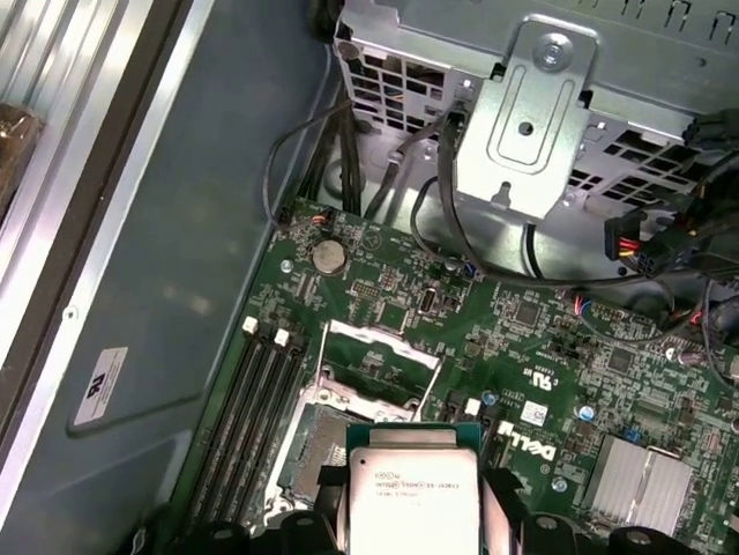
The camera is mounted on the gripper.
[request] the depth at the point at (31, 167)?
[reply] approx. 33.3 cm
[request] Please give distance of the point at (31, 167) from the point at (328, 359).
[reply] approx. 26.6 cm
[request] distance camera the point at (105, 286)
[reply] approx. 14.4 cm
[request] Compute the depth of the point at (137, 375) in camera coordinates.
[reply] approx. 19.7 cm
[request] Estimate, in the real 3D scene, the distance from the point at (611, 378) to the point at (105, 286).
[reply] approx. 25.9 cm
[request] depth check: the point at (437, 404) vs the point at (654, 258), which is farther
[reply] the point at (437, 404)
